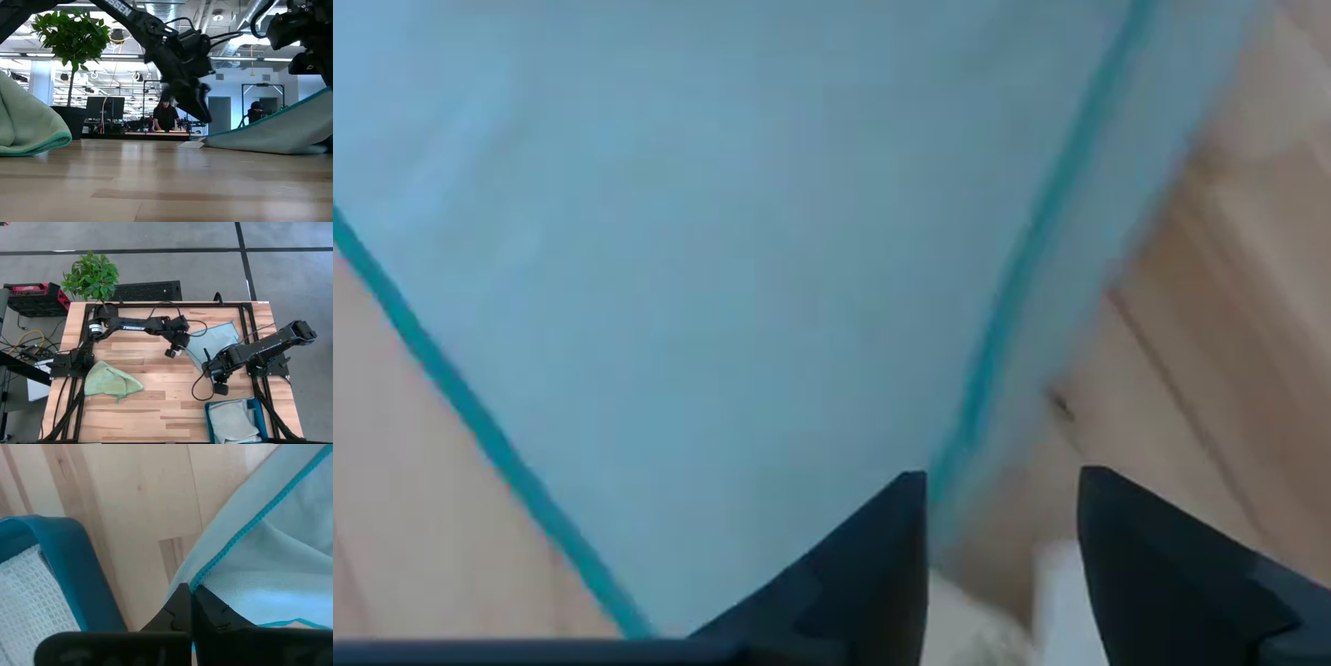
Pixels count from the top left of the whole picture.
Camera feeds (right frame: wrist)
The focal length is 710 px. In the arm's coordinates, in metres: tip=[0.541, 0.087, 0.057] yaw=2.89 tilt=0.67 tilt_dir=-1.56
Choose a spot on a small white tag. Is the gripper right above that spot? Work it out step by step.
Small white tag: pixel (1058, 630)
Spot straight below the gripper: (1028, 530)
Error right in the image: about 0.005 m
Error up in the image: about -0.021 m
Image right, in the arm's axes = (cos(yaw), sin(yaw)) = (cos(2.89), sin(2.89)) = (-0.969, 0.249)
Image up, in the arm's axes = (-sin(yaw), cos(yaw)) = (-0.249, -0.969)
Move = error right * image right + error up * image up = 0.005 * (-0.969, 0.249) + (-0.021) * (-0.249, -0.969) = (0.000, 0.022) m
New position = tip + move = (0.541, 0.087) + (0.000, 0.022) = (0.541, 0.109) m
Length of the move = sqrt(0.000^2 + 0.022^2) = 0.022 m
Lined up (within 0.02 m)? 0.022 >= 0.02, so no
